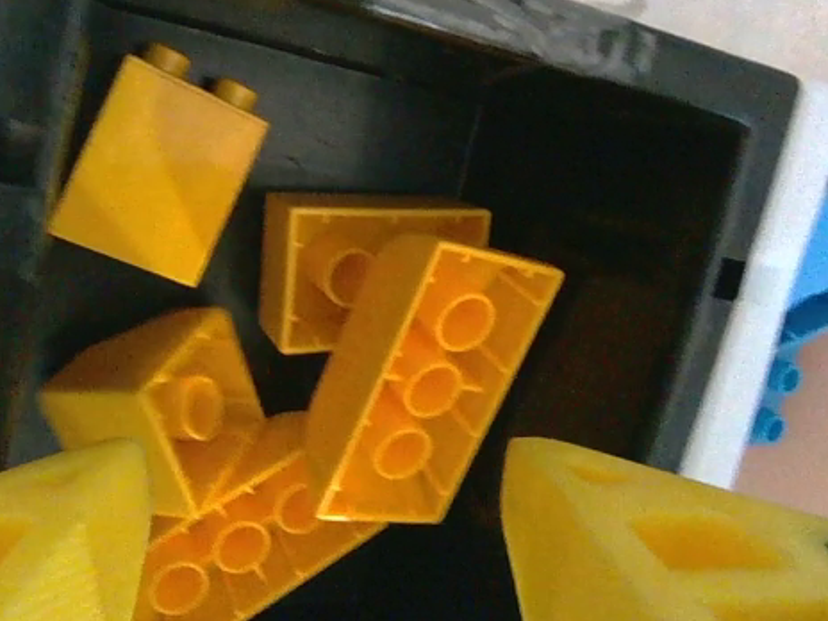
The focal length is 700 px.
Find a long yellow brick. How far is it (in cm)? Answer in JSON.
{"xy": [430, 377], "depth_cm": 13.8}
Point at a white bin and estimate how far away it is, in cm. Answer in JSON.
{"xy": [761, 314], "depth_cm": 12.1}
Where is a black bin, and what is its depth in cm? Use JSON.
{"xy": [2, 243], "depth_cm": 8.4}
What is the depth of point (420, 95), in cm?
17.3
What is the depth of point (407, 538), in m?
0.177
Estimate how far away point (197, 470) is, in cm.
13.7
